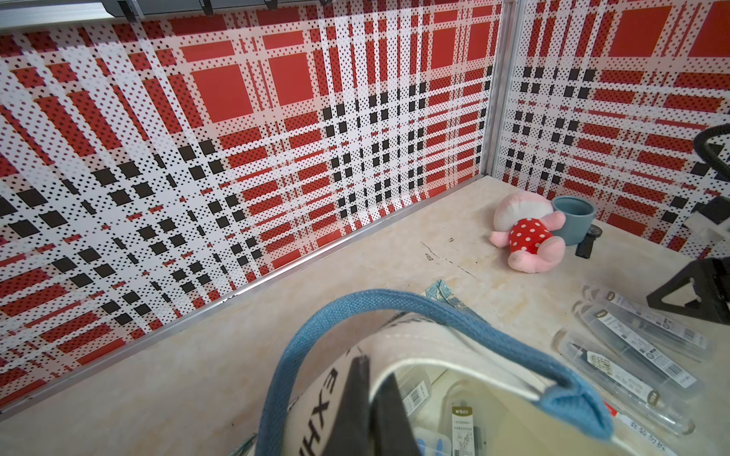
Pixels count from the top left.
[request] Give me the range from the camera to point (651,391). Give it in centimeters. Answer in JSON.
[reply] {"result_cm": 32.4}
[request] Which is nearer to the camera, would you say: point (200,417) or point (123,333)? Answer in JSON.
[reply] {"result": "point (200,417)"}
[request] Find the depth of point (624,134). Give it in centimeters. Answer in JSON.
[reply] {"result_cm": 54.8}
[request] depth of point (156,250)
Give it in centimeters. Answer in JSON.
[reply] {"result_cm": 46.9}
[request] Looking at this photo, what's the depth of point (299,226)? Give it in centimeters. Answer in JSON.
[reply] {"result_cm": 61.1}
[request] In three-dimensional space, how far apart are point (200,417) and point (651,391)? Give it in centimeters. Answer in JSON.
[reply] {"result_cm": 60.7}
